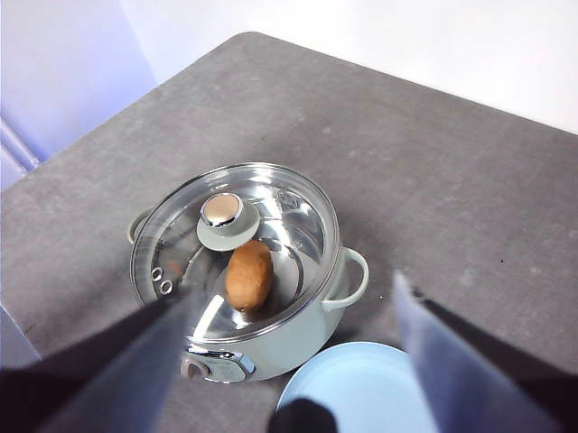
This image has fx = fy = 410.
Q: To pick up the oval brown-orange potato, how wide is it across? Use a full sentence.
A: The physical width of the oval brown-orange potato comes out to 5.5 cm.
Q: longest dimension the oval brown-orange potato
Use a full sentence.
A: In the real world, the longest dimension of the oval brown-orange potato is about 8.6 cm.
Q: Compute the depth of the shiny inner pot in camera coordinates. Use a full sentence.
A: The estimated depth of the shiny inner pot from the camera is 52.4 cm.
